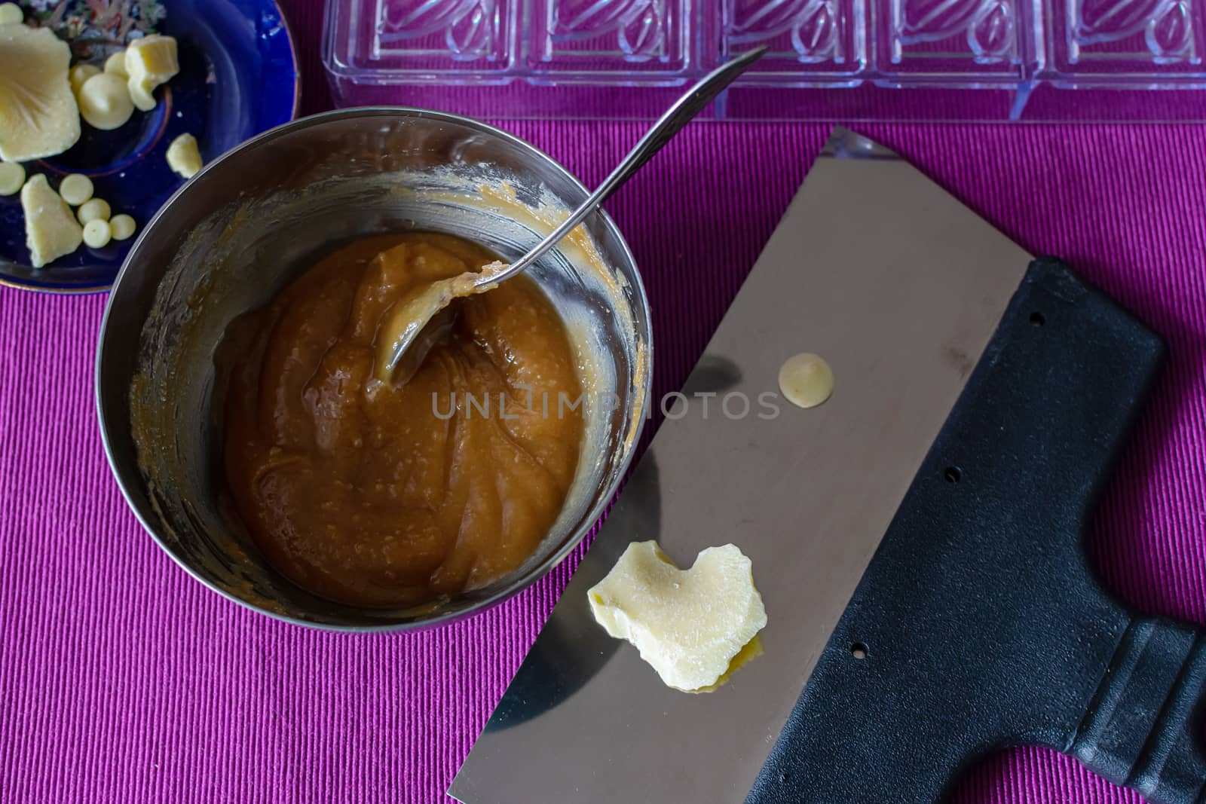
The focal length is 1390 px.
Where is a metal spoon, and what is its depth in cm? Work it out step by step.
Position in the image: (433, 304)
Edge pixels: (375, 373), (763, 47)
Size in the image = sqrt((763 - 375)^2 + (373 - 47)^2) = 507 px
Real size: about 14.4 cm
Distance from the camera = focal length * real size / size in the image = 1390 * 14.4 / 507 = 39.5 cm
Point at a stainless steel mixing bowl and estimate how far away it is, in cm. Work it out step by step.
Position in the image: (270, 249)
Edge pixels: (102, 417), (608, 219)
Size in the image = sqrt((608 - 102)^2 + (417 - 219)^2) = 543 px
Real size: about 15.6 cm
Distance from the camera = focal length * real size / size in the image = 1390 * 15.6 / 543 = 39.9 cm
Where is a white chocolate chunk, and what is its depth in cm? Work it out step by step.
Position in the image: (681, 611)
Edge pixels: (591, 588), (759, 631)
Size in the image = sqrt((759 - 591)^2 + (631 - 588)^2) = 173 px
Real size: about 5.1 cm
Distance from the camera = focal length * real size / size in the image = 1390 * 5.1 / 173 = 41.0 cm
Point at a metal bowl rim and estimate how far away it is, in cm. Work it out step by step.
Position in the image: (528, 574)
Edge pixels: (249, 140), (518, 588)
Size in the image = sqrt((518 - 249)^2 + (588 - 140)^2) = 523 px
Real size: about 13.9 cm
Distance from the camera = focal length * real size / size in the image = 1390 * 13.9 / 523 = 36.9 cm
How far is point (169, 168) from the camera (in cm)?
45.1
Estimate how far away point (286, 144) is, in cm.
39.2
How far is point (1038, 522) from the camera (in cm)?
42.6
